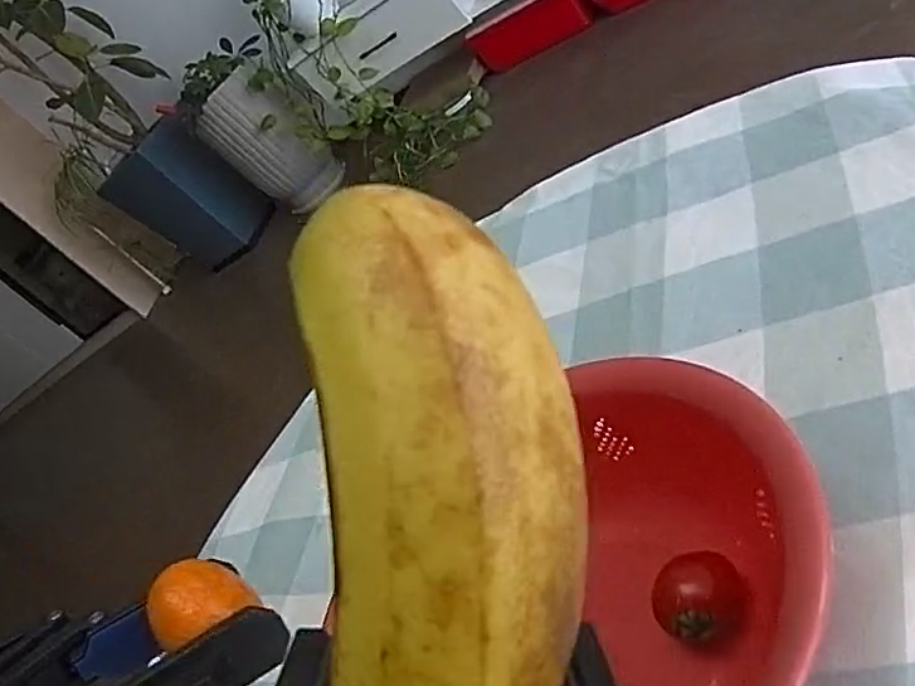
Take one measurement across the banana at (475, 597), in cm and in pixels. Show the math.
True size ≈ 3.1 cm
Edge pixels: (336, 597), (580, 598)
Size in the image = √((580 − 336)² + (598 − 597)²) = 244 px
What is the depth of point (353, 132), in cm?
209.3
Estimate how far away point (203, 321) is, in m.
2.511
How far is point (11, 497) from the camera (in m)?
3.145
